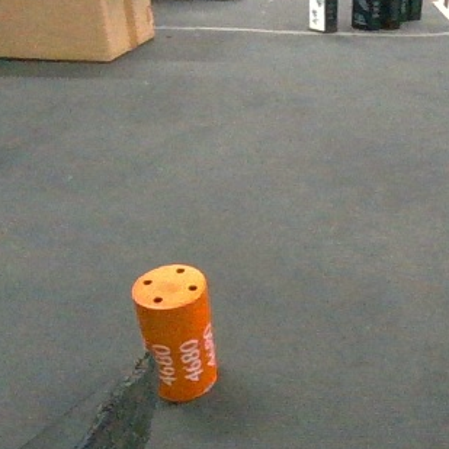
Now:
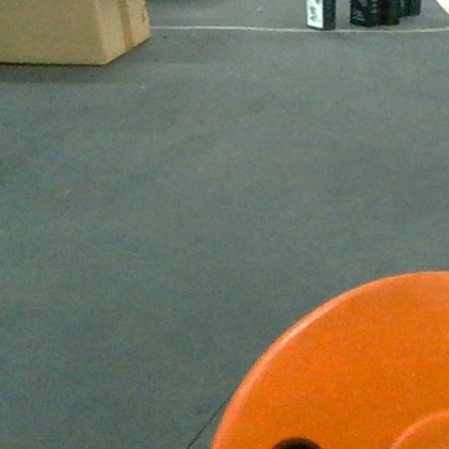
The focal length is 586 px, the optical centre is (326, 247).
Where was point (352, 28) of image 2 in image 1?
[353, 31]
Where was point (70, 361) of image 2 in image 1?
[69, 330]
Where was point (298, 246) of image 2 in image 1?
[293, 230]
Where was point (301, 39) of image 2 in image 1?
[303, 41]
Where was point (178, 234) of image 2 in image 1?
[176, 218]
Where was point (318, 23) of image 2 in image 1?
[320, 26]
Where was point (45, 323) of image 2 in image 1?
[46, 296]
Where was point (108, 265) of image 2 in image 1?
[108, 244]
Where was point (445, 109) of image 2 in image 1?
[441, 108]
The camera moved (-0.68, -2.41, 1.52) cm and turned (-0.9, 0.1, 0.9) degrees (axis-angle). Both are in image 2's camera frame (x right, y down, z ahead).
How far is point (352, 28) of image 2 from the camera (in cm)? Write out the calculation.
In image 1: (353, 31)
Lens distortion: small
Without the rotation = (353, 31) rotated by (0.9, -0.1, -0.9) degrees = (349, 20)
Shift in y = 20 - 28 = -8 px, too small to triangulate
Depth ≈ 143.8 cm
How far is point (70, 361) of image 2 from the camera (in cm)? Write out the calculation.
In image 1: (69, 330)
Lens distortion: small
Without the rotation = (69, 330) rotated by (0.9, -0.1, -0.9) degrees = (70, 325)
Shift in y = 325 - 361 = -36 px
Pixels from centre = 325 - 247 = 78 px
Depth = (focal length · move down - pixels from centre · move ahead) / shift = (586 · (-2.41) - 78 · 1.52) / (-36) = (-1412.26 - 118.56) / (-36) = -1530.82 / (-36) = 42.5 cm
